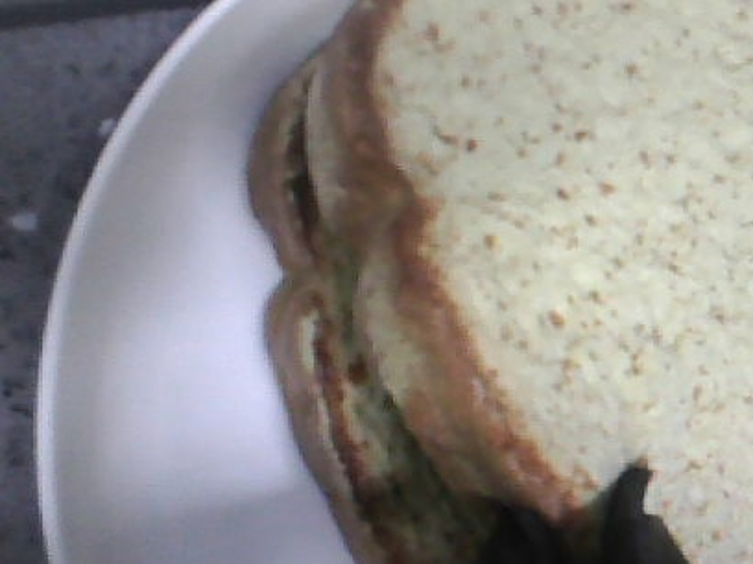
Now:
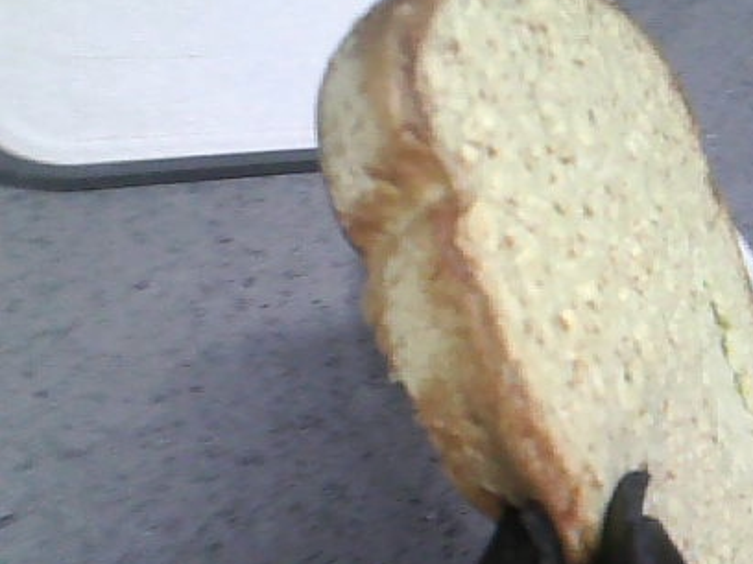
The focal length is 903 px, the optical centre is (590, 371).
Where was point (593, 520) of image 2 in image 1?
moved
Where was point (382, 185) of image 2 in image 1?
moved
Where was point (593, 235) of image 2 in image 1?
moved
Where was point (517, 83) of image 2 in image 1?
moved
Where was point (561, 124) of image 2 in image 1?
moved
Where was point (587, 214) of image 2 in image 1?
moved
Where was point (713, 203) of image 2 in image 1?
moved
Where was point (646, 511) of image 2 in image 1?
moved
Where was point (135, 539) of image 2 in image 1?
out of view
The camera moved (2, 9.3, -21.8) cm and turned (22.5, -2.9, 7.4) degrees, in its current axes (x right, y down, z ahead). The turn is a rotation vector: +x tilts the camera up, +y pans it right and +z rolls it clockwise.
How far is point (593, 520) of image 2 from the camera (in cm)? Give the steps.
Same point in image 1: it moved, so can't triangulate
Depth by eye ≈ 11.9 cm
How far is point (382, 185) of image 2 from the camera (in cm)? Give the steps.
Same point in image 1: it moved, so can't triangulate
Depth by eye ≈ 11.5 cm
